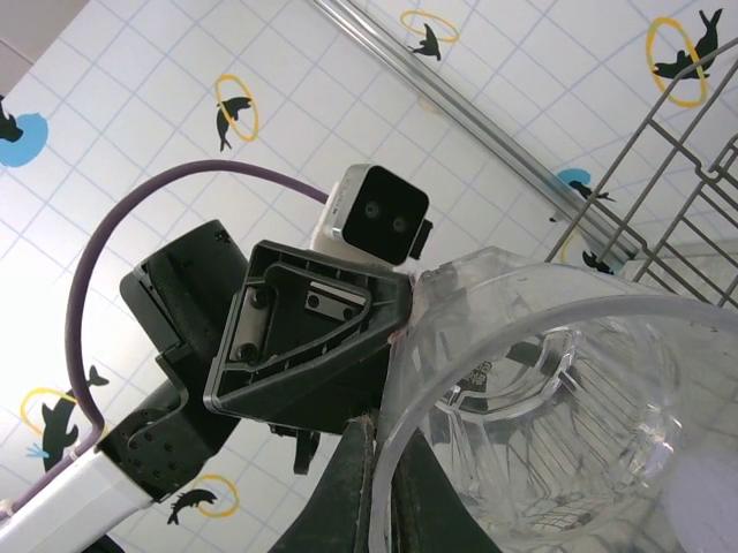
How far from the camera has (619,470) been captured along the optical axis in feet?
0.466

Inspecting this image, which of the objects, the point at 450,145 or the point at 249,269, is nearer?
the point at 249,269

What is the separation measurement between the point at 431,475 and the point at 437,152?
75.3 cm

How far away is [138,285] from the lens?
252 mm

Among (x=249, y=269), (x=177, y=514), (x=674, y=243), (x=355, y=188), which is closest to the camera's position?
(x=249, y=269)

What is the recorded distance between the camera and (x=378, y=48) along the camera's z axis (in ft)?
2.416

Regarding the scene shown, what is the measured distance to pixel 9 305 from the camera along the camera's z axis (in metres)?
0.694

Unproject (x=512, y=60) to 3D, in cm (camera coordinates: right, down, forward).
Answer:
(18.5, -28.8, 59.5)

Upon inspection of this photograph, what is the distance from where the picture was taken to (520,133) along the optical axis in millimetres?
727

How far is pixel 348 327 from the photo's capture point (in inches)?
5.29

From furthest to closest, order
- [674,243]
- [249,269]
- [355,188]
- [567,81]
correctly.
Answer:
[674,243] > [567,81] > [355,188] > [249,269]

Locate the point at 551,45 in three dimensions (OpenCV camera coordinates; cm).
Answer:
(21.2, -27.6, 53.1)

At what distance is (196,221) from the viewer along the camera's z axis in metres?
0.727

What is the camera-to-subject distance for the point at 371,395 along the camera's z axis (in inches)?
7.49

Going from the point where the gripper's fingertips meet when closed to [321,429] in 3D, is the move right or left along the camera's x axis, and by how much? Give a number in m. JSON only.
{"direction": "left", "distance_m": 0.023}

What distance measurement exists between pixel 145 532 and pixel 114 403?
0.707 ft

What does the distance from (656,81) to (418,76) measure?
37.2cm

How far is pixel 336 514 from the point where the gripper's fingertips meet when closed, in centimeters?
3.8

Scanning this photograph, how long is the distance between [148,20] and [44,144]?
0.256m

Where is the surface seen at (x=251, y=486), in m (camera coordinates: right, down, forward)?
(-0.200, 0.345, 0.738)

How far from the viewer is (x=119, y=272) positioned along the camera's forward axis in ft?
2.340

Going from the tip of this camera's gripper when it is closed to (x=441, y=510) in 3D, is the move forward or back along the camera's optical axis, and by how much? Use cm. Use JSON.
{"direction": "back", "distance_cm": 3.7}

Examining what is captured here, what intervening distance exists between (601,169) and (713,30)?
278 mm

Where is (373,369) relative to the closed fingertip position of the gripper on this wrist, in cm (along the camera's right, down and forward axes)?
(-0.2, 0.4, 9.5)

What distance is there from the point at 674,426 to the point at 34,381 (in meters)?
0.850

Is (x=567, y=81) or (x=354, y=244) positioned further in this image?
(x=567, y=81)

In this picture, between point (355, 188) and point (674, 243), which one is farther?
point (674, 243)
